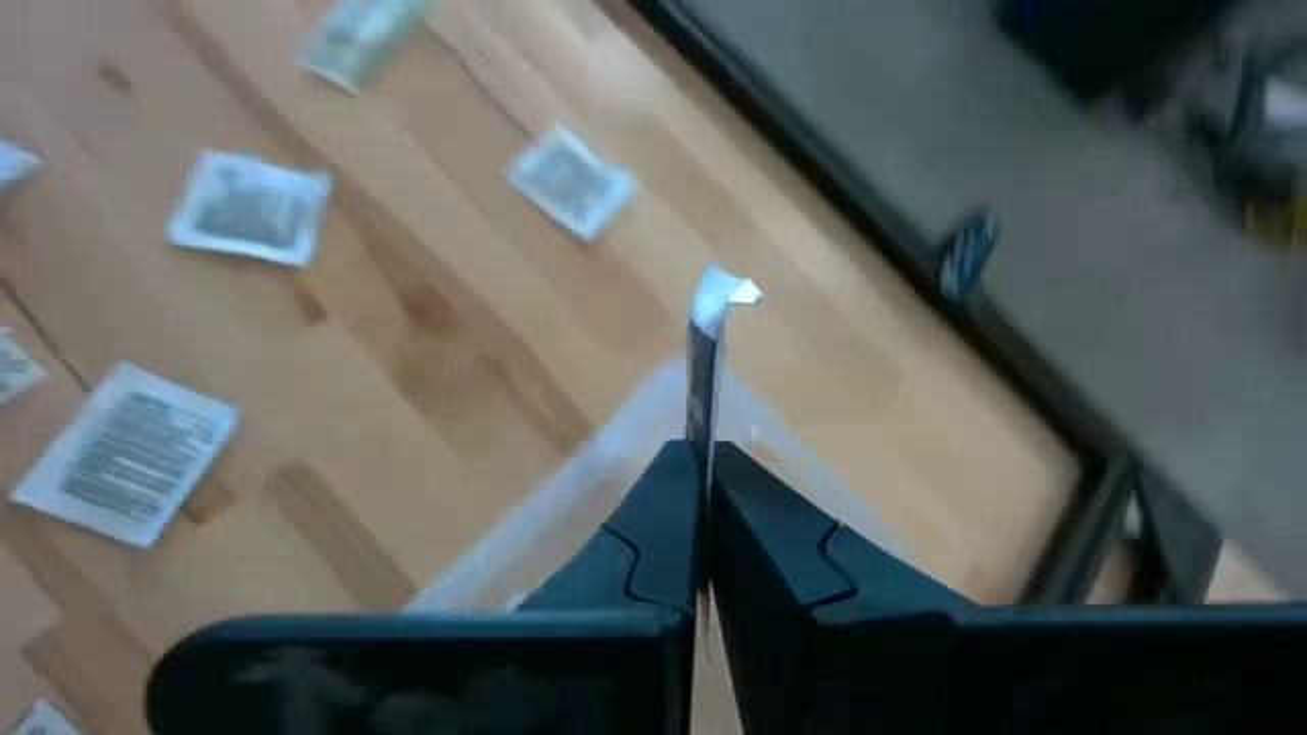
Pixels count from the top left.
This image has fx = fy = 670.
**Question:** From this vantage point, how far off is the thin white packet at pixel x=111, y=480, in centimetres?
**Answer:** 23.6

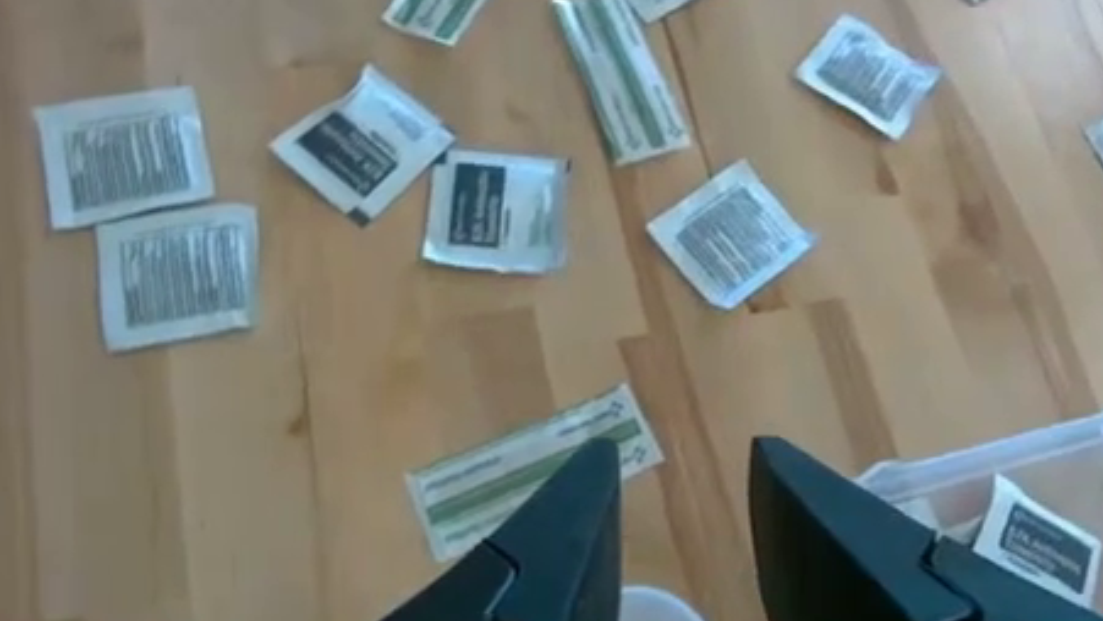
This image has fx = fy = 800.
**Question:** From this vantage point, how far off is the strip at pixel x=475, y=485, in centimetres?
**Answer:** 28.8

